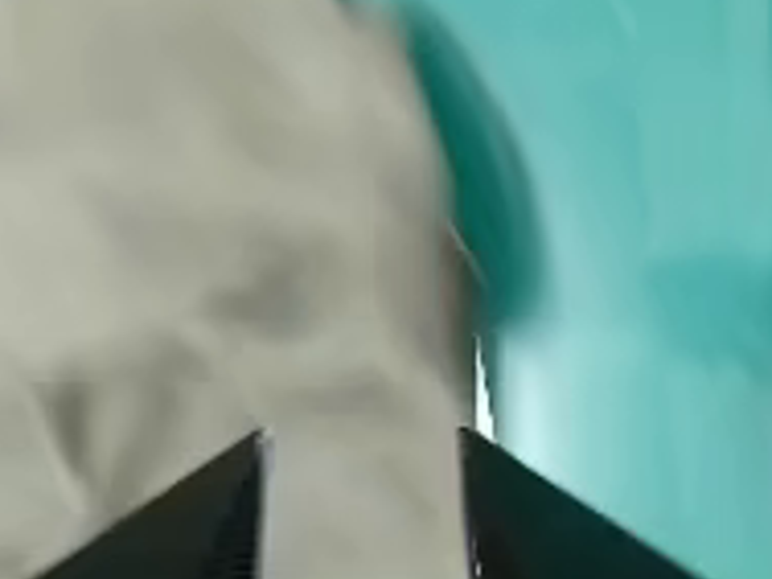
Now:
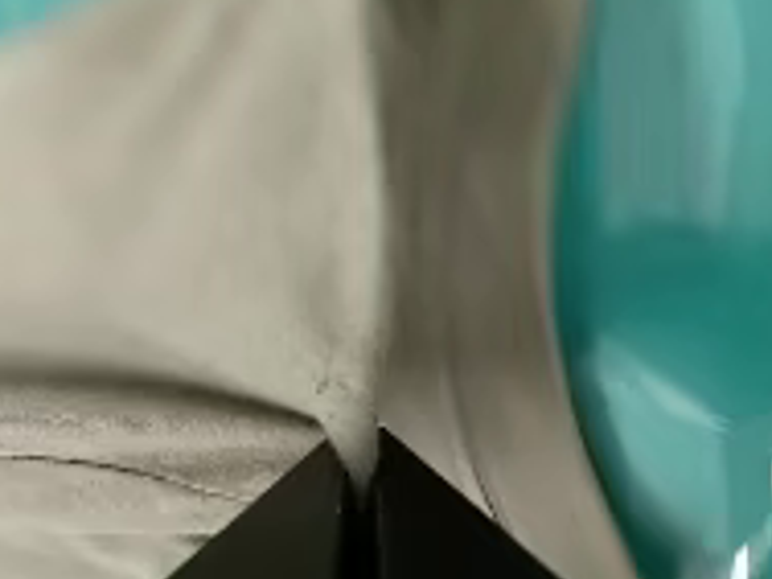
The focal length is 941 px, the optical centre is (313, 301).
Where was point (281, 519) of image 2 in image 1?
on the gripper
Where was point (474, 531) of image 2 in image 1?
on the gripper
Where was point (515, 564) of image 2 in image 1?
on the gripper
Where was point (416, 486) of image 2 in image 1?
on the gripper
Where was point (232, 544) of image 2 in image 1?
on the gripper
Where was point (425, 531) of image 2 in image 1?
on the gripper
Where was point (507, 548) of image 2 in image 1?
on the gripper
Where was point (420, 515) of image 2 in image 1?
on the gripper
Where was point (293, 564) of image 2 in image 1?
on the gripper
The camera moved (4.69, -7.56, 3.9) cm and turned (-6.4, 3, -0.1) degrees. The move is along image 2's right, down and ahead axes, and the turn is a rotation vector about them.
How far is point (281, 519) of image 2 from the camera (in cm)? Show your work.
In image 1: it moves with the camera, so can't triangulate
Depth ~ 14.9 cm
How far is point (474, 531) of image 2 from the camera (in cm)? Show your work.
In image 1: it moves with the camera, so can't triangulate
Depth ~ 14.4 cm
